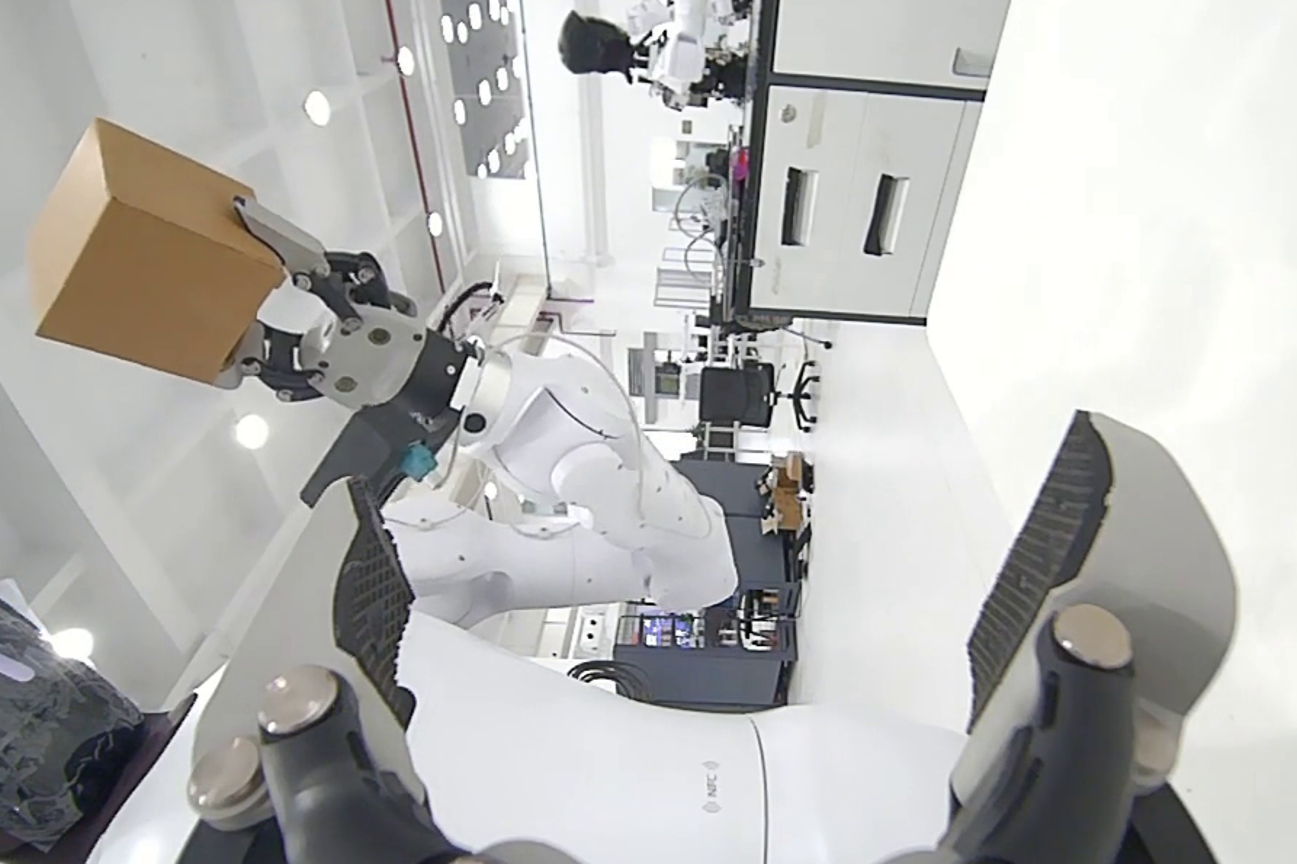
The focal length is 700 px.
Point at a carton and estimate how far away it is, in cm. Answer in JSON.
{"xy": [137, 257], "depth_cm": 32.1}
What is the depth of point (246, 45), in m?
4.503
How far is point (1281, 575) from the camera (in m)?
0.302
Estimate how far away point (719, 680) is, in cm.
495.2
